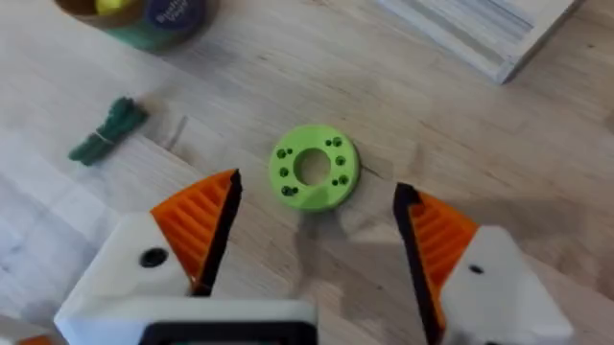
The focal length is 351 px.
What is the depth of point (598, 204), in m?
0.302
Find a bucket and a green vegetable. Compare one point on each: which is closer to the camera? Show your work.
Bucket: pixel (144, 19), depth ≈ 35.6 cm
Green vegetable: pixel (106, 129), depth ≈ 40.6 cm
Depths: 35.6 < 40.6
Answer: bucket
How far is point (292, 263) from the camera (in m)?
0.351
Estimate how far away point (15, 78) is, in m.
0.487
